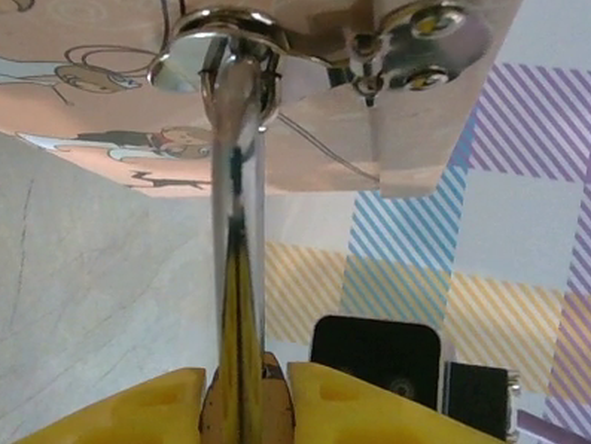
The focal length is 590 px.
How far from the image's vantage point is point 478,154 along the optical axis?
49.3 centimetres

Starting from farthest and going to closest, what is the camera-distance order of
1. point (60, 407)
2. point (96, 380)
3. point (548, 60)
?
point (548, 60) > point (96, 380) > point (60, 407)

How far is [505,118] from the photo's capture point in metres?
0.48

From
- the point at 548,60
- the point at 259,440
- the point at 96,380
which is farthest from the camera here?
the point at 548,60

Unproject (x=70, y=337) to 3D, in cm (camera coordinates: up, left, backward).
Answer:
(-4.3, 8.3, -21.3)

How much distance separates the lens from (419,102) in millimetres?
92

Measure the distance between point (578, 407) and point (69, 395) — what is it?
17.00 inches

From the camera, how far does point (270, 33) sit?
0.221 feet

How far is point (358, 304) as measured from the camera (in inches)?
20.63

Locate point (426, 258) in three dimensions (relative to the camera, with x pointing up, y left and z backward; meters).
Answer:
(-0.030, -0.110, -0.510)

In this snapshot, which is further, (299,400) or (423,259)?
(423,259)

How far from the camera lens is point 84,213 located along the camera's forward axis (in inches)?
8.11

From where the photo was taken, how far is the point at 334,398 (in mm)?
83

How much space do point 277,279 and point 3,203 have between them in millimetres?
383

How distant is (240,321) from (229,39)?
0.03 meters

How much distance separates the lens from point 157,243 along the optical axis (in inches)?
11.05

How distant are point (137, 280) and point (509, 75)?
357 mm

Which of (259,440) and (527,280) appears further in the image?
(527,280)

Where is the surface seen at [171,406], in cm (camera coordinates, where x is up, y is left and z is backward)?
(-2.4, 1.6, -7.6)

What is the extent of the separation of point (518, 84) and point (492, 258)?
0.470 feet

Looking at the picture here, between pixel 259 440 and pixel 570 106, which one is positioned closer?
pixel 259 440

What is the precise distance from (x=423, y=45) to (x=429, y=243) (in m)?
0.45

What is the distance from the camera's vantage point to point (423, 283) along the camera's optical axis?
513mm
